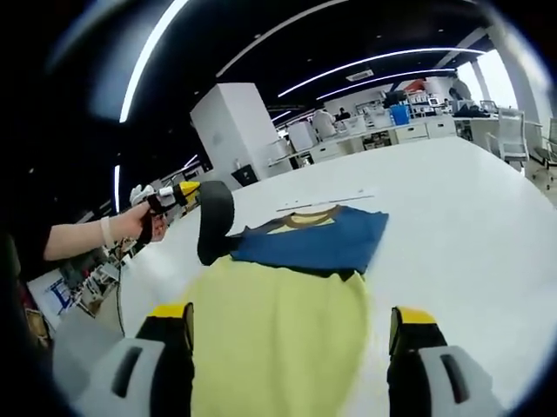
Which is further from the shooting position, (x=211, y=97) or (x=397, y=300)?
(x=211, y=97)

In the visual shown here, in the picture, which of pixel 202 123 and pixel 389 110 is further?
pixel 202 123

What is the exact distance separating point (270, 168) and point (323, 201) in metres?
2.728

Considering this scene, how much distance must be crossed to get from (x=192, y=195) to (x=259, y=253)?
0.675 ft

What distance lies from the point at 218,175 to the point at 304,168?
2732 millimetres

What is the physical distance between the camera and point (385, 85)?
15.506ft

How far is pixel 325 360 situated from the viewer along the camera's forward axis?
0.422 feet

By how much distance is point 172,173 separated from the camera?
528.3 cm

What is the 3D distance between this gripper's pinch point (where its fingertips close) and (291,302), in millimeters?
98

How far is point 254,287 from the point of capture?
27.0 centimetres

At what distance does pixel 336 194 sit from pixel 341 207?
11.3cm

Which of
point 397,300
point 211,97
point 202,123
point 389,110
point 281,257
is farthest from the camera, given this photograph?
point 202,123

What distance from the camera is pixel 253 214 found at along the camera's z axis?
2.087 feet

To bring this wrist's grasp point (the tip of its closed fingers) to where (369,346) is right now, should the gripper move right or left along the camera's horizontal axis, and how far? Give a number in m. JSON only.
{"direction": "right", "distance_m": 0.061}

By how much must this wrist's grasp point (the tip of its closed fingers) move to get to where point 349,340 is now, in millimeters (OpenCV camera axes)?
(45, 56, 10)

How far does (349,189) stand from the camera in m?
0.477

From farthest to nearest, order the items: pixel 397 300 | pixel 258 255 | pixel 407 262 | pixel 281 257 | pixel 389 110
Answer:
pixel 389 110
pixel 258 255
pixel 281 257
pixel 407 262
pixel 397 300

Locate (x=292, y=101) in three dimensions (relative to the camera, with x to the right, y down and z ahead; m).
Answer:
(0.137, -4.175, 5.410)

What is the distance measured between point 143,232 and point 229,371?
32.6 centimetres

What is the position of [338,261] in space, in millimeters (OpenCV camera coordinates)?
(67, 55, 235)

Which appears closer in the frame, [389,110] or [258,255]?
[258,255]

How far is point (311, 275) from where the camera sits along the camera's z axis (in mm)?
243

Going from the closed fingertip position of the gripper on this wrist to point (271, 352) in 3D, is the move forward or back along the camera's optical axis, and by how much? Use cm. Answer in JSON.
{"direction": "forward", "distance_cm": 2.9}

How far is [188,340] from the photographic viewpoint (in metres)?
0.071

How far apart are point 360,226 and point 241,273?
0.228 metres

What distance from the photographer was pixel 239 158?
113.60 inches

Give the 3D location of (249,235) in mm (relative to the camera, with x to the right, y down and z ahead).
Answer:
(-98, 38, 449)
